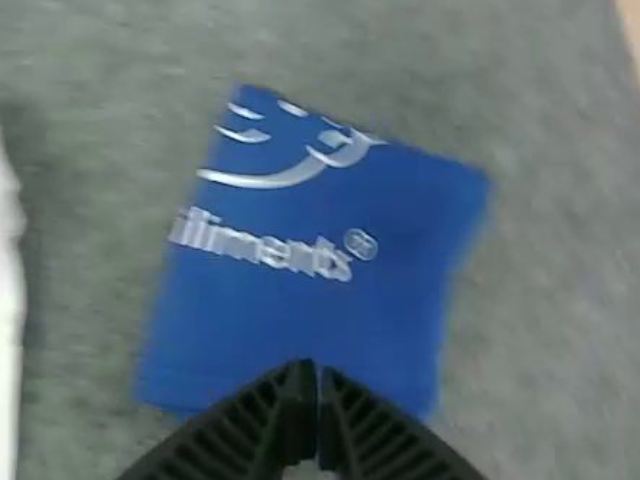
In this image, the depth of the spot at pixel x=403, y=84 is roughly 15 inches.
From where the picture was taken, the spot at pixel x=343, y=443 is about 4 inches away.
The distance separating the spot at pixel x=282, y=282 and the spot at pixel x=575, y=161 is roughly 8 inches.
